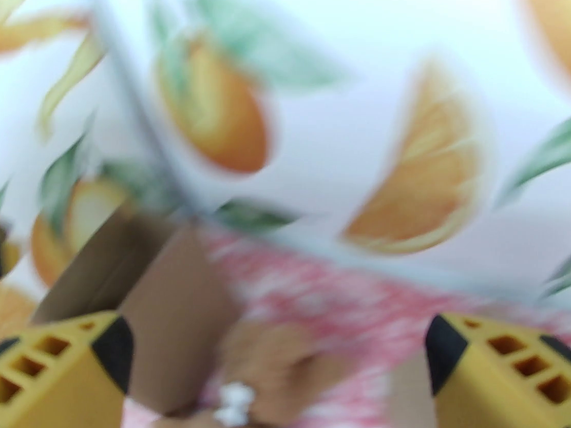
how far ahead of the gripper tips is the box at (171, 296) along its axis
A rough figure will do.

The box at (171, 296) is 20 centimetres ahead.

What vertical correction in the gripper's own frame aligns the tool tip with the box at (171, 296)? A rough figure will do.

The TCP, moving up or down in the gripper frame to center on the box at (171, 296), needs to go 21 centimetres down.

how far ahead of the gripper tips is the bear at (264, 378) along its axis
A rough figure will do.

The bear at (264, 378) is 12 centimetres ahead.

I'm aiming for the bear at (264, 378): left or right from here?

Confirmed: left.

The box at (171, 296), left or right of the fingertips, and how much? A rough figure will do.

Best guess: 13 centimetres to the left.

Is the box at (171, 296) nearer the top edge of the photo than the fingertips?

Yes.

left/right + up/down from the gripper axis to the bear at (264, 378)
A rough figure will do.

Shift 2 centimetres to the left and 25 centimetres down.

